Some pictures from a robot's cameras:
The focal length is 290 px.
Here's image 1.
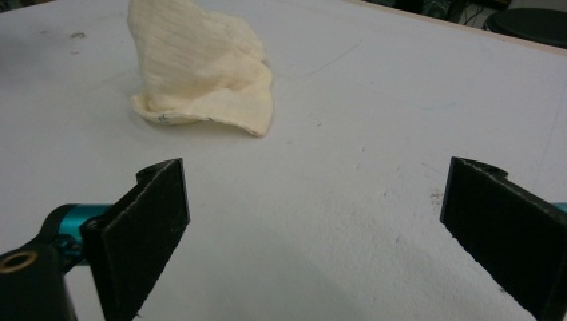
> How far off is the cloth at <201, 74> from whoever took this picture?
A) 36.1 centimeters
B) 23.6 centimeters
B) 23.6 centimeters
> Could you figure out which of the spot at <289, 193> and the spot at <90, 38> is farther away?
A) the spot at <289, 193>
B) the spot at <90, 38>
B) the spot at <90, 38>
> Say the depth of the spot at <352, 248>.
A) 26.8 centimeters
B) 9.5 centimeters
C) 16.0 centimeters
C) 16.0 centimeters
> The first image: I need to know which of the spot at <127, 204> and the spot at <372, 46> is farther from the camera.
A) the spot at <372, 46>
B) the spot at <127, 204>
A) the spot at <372, 46>
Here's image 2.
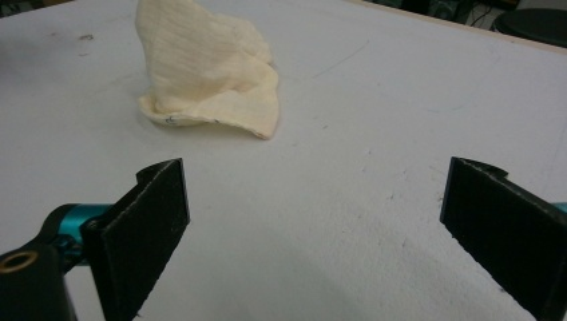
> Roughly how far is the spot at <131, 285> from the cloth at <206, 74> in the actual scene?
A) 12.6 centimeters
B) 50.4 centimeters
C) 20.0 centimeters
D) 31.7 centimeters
C) 20.0 centimeters
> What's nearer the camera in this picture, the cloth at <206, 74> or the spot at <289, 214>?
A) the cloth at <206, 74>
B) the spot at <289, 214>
B) the spot at <289, 214>
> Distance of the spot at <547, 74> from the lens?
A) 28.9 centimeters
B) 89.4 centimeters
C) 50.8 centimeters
A) 28.9 centimeters
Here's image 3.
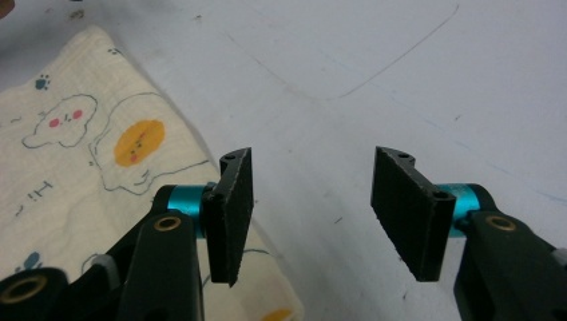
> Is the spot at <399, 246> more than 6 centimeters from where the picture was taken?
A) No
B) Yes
B) Yes
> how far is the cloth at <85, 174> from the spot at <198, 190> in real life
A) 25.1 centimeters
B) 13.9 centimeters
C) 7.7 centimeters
B) 13.9 centimeters
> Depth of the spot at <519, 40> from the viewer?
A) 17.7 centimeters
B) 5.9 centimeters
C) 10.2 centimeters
A) 17.7 centimeters
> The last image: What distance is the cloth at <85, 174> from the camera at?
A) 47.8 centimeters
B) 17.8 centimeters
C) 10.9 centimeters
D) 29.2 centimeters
B) 17.8 centimeters
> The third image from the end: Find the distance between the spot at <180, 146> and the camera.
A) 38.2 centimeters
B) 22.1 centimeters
B) 22.1 centimeters
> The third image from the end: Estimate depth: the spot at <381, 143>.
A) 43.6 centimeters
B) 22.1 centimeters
B) 22.1 centimeters
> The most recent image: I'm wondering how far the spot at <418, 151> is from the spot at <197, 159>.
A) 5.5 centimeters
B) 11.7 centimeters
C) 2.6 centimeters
B) 11.7 centimeters
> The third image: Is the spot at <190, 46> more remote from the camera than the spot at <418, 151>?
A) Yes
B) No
A) Yes
